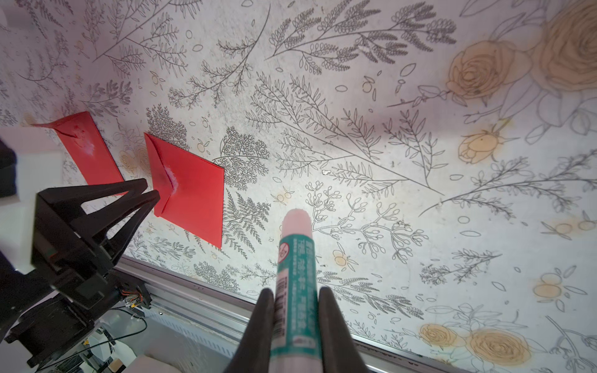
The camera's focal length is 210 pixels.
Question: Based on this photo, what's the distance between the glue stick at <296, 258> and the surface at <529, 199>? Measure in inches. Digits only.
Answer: 5.4

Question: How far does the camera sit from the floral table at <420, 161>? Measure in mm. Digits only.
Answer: 132

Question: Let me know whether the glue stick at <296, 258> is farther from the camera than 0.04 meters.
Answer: yes

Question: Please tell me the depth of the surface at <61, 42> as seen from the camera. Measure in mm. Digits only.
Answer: 228

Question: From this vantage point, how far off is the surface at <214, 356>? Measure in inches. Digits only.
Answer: 13.6

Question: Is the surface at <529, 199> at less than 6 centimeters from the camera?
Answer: no

